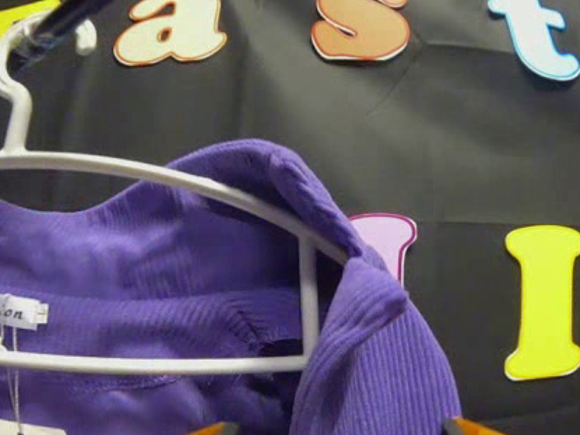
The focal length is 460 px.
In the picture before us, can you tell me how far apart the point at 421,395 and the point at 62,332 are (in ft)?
0.516

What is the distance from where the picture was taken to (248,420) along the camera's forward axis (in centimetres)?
18.8

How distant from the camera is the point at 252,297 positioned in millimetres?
193

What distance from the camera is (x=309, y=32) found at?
0.796m

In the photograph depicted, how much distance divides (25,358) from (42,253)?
0.199 feet

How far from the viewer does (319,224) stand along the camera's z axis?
16.9 centimetres

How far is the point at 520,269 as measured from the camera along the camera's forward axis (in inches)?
25.93

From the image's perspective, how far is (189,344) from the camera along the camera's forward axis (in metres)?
0.188

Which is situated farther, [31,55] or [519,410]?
[519,410]

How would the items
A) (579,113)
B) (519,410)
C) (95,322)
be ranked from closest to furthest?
(95,322) < (519,410) < (579,113)

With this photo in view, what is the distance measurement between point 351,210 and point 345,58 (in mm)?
331

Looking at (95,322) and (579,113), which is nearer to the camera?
(95,322)

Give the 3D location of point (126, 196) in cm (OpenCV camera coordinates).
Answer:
(-8.4, -1.2, 21.7)

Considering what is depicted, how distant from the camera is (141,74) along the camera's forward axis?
2.547ft

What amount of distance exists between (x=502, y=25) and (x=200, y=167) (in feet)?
2.903

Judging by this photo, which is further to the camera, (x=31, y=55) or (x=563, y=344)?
(x=563, y=344)

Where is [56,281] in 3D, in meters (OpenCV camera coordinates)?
(-0.111, 0.034, 0.190)

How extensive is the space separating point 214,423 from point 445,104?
0.720m

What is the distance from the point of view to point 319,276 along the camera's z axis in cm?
18.9

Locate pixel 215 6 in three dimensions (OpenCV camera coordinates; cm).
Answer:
(-16.3, -49.2, 82.2)

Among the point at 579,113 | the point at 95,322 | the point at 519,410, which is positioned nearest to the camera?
the point at 95,322

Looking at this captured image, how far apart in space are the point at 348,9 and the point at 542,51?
0.418m

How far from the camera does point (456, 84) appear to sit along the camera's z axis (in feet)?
2.462
